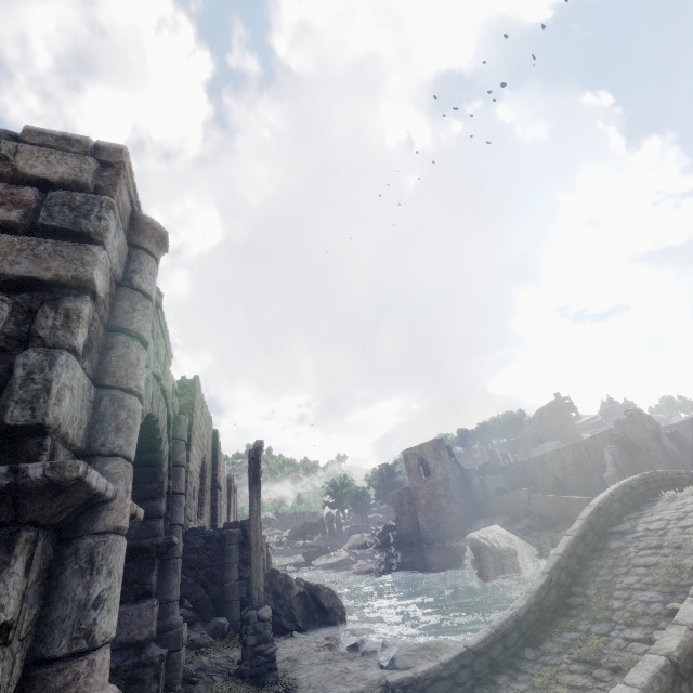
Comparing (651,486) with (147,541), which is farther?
(651,486)

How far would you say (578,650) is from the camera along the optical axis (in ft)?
22.1

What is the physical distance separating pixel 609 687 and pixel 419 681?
3291 millimetres

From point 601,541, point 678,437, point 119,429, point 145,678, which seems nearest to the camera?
point 119,429

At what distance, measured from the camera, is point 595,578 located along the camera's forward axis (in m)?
8.49

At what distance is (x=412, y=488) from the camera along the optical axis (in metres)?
46.3

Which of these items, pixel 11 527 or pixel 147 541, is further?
pixel 147 541

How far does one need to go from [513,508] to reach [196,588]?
3577 cm

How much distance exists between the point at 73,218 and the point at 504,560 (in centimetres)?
3012

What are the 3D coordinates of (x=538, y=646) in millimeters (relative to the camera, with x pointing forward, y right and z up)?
(7598, 4214, -6589)

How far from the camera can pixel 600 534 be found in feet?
31.9

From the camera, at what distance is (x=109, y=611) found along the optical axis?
105 inches

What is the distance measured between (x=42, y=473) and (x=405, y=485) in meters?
81.7

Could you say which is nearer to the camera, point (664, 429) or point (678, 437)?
point (678, 437)

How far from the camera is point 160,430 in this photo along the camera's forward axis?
259 inches

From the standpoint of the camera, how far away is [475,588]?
78.7 feet

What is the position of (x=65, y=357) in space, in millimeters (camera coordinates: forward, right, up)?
(2678, -2171, -88)

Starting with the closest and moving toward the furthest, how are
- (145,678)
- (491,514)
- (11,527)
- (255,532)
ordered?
(11,527) → (145,678) → (255,532) → (491,514)

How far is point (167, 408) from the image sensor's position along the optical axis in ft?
23.2

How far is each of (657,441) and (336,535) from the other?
57.9 m

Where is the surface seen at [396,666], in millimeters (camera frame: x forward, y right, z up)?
(8609, 1251, -7950)

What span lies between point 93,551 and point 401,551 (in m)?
48.4

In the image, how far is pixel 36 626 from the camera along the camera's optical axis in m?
2.31
